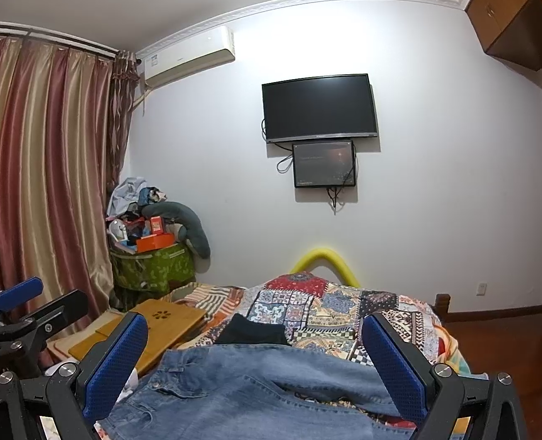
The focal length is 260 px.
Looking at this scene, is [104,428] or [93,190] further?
[93,190]

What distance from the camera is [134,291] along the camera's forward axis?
176.8 centimetres

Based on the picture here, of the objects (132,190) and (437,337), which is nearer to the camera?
(437,337)

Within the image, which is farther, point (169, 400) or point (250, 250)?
point (250, 250)

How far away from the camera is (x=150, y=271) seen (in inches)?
62.99

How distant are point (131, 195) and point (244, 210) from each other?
3.311ft

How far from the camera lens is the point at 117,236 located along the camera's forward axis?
1727 millimetres

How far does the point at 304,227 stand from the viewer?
1.733 metres

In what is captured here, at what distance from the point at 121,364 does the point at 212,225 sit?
1908mm

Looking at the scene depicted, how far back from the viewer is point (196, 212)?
1.966m

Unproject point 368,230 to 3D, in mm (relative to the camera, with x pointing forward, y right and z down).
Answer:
(1609, 645, 58)

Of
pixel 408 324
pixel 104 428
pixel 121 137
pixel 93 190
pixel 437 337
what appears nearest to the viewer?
pixel 104 428

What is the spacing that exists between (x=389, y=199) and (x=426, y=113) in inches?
26.12

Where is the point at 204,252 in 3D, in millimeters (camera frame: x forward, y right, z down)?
(1909, -506, 248)

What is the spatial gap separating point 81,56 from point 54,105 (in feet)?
1.942

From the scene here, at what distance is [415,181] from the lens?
1473 mm

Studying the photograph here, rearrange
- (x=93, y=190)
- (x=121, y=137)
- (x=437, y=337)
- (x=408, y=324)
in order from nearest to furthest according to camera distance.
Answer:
1. (x=437, y=337)
2. (x=408, y=324)
3. (x=93, y=190)
4. (x=121, y=137)

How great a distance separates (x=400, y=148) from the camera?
1.475 m

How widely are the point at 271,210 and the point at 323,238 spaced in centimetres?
40.9

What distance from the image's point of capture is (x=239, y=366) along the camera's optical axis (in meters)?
0.508

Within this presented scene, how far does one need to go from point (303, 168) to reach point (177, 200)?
1065mm

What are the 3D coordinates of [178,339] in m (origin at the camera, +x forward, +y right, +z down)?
(0.794, -0.325, 0.419)

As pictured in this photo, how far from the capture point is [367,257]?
1.629 metres
